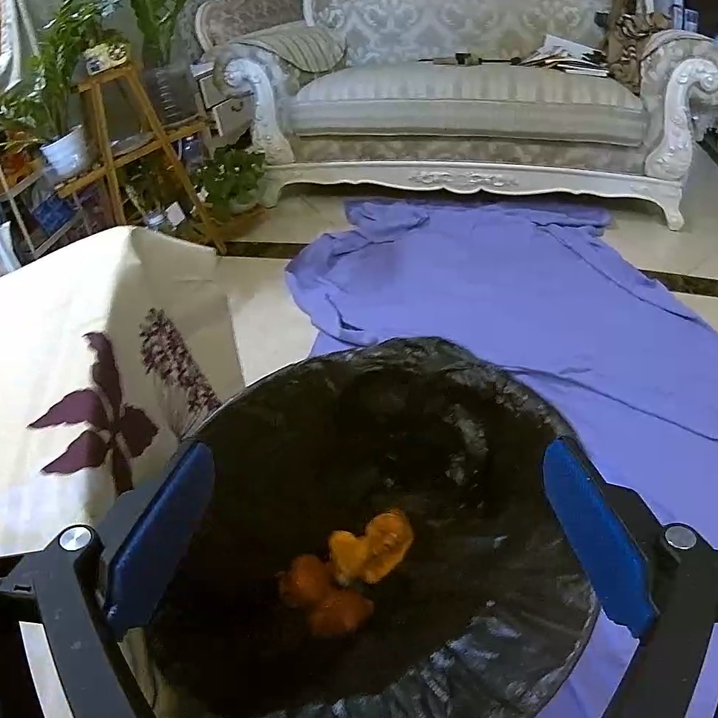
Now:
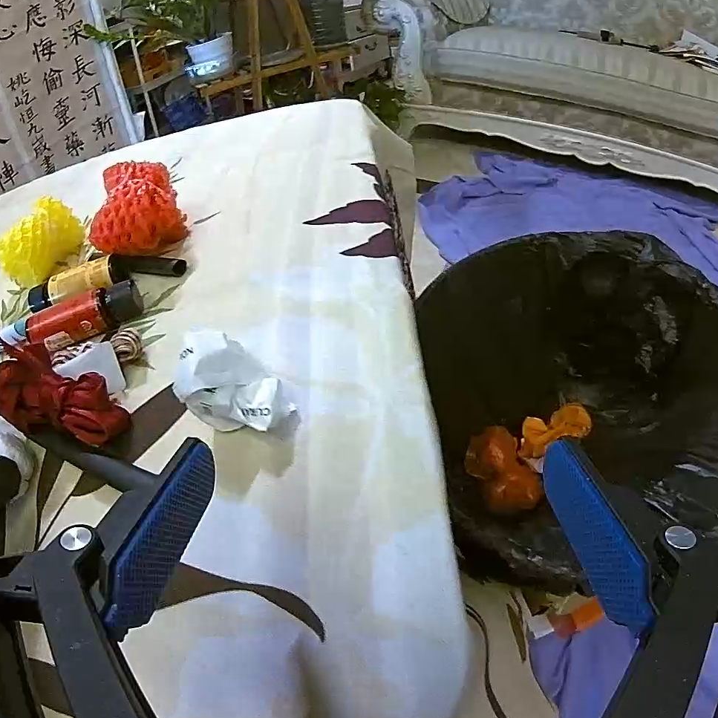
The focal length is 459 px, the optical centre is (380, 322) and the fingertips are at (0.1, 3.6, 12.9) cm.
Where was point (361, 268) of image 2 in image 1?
[51, 491]
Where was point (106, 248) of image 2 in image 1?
out of view
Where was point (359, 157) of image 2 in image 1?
[92, 324]
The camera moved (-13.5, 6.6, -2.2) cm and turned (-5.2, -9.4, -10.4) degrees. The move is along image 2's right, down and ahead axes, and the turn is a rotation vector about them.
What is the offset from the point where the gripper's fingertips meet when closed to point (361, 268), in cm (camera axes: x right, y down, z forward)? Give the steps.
Same point in image 1: (51, 491)
Lens distortion: too large to triangulate
Depth by eye ≈ 23.2 cm
Right of the camera = (x − centre x) × depth / focal length = (361 − 380) × 23.2 / 459 = -1.0 cm
Down from the camera = (y − centre y) × depth / focal length = (268 − 322) × 23.2 / 459 = -2.7 cm
Offset = (right, down, depth) − fingertips = (-1.0, -2.7, 23.2) − (0.1, 3.6, 12.9) = (-1.1, -6.3, 10.3) cm
Would the fingertips close on that exact spot? no
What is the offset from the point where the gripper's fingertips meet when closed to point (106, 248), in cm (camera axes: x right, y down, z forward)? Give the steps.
Same point in image 1: out of view, so can't triangulate
Depth by eye ≈ 23.7 cm
Right of the camera ≈ -16.4 cm
Down from the camera ≈ -4.4 cm
Offset = (right, down, depth) − fingertips = (-16.4, -4.4, 23.7) − (0.1, 3.6, 12.9) = (-16.5, -8.0, 10.8) cm
Would the fingertips close on that exact spot? no
